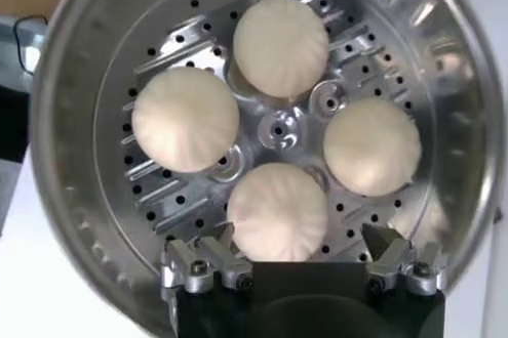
From this vantage point, how far off is the small round cream-white steamed baozi at x=187, y=117? Round it.
9 inches
Hey, how wide's the small round cream-white steamed baozi at x=187, y=117? Round it.
3 inches
